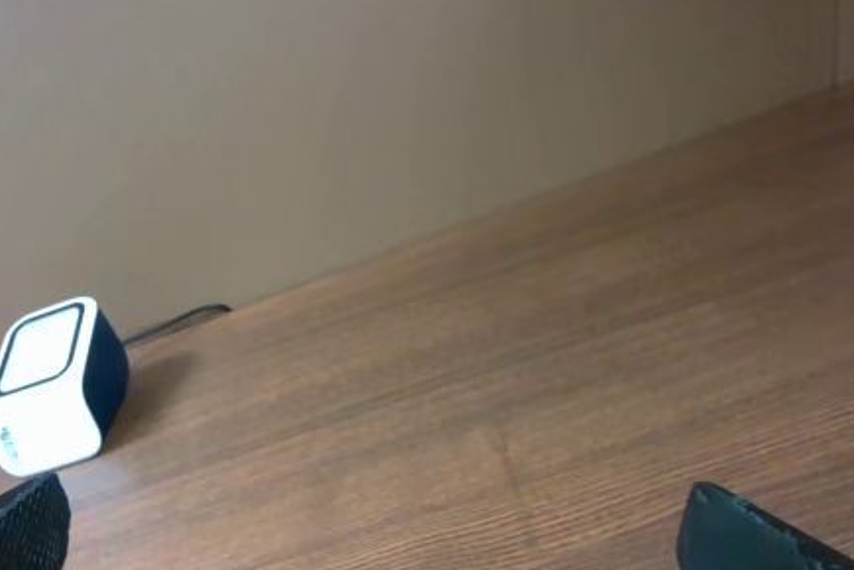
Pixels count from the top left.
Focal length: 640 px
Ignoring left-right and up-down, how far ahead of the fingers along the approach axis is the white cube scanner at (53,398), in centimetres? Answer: Approx. 31.5 centimetres.
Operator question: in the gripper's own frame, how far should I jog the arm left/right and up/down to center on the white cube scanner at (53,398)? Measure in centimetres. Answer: The in-plane displacement from the gripper axis to the white cube scanner at (53,398) amounts to 23.8 centimetres left and 20.4 centimetres down.
